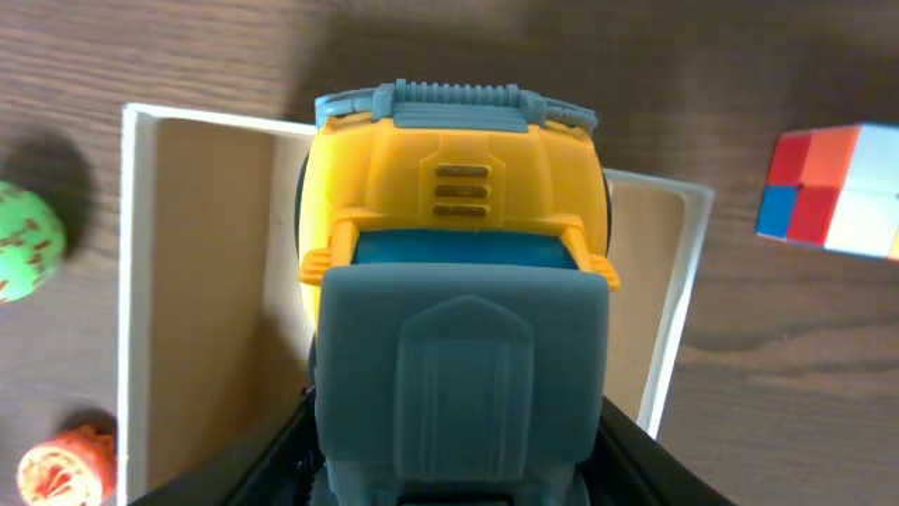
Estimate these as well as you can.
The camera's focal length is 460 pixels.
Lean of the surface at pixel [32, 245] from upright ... 2 degrees
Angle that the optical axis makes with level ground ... 79 degrees
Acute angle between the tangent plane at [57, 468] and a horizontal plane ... 15 degrees
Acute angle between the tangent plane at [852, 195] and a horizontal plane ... 0 degrees
